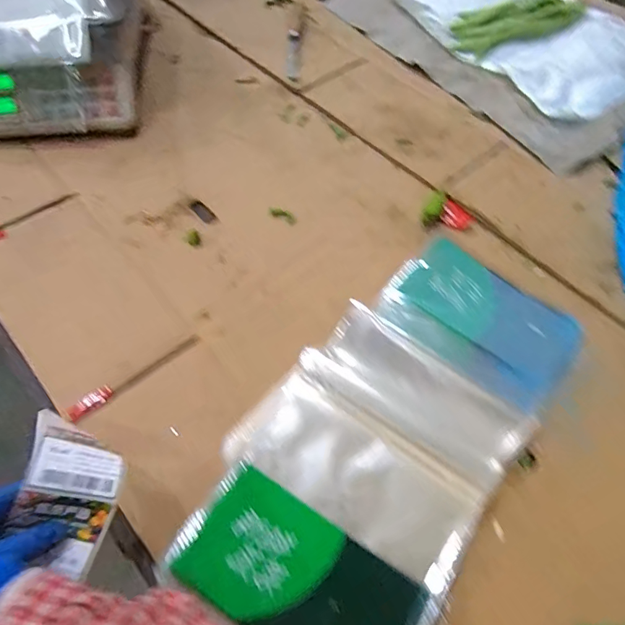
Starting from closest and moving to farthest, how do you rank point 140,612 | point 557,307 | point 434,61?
1. point 140,612
2. point 557,307
3. point 434,61

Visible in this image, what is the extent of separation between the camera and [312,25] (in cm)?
74.6

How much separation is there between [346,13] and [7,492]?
2.658 ft

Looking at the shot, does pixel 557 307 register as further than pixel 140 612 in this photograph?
Yes

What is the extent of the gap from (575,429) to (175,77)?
0.730 metres

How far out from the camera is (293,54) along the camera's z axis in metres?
0.716

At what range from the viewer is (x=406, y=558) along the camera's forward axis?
0.357m

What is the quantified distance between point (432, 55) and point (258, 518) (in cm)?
71.4

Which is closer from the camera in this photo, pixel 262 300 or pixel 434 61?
pixel 262 300

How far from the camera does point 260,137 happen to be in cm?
65.4

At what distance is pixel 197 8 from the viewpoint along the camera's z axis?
821 mm

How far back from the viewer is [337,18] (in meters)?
0.753

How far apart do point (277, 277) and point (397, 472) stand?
0.268 m

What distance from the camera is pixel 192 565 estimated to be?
36.0 cm

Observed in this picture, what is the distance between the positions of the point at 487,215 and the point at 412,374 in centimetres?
25.6

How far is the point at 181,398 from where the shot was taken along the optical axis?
45.9cm

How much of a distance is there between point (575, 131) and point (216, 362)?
58.3 cm

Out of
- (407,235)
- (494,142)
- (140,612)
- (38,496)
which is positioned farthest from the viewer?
(494,142)

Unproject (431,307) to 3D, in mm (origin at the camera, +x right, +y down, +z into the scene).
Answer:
(136, -6, 495)

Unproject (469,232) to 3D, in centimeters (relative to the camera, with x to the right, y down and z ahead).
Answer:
(19.8, -9.9, 54.4)

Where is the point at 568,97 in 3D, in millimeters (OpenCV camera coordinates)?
(382, -319, 641)

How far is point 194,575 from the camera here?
356 mm

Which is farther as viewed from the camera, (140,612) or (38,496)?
(38,496)
